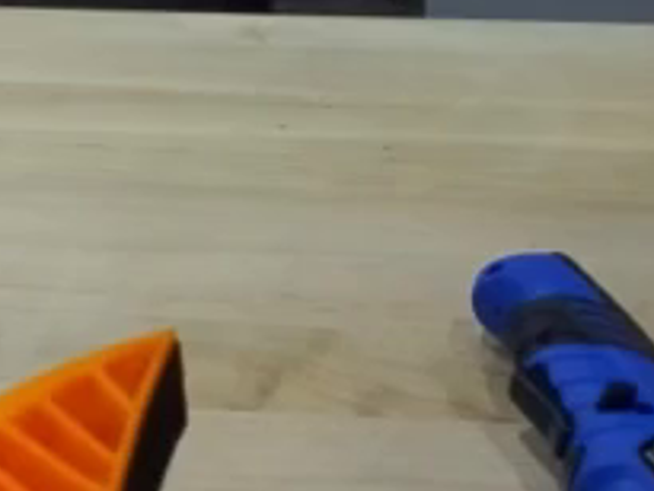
The camera's distance to the point at x=425, y=451 comes out to 39.6 cm.
The camera's distance to the point at x=601, y=355 comes out to 37.3 cm.
The camera's distance to the point at x=454, y=212 comes out to 51.0 cm.
The camera's distance to the point at x=298, y=269 comes out to 48.4 cm.
The camera's distance to the point at x=148, y=90 comes out to 61.0 cm.
The camera's distance to the point at x=17, y=20 comes out to 68.1 cm.
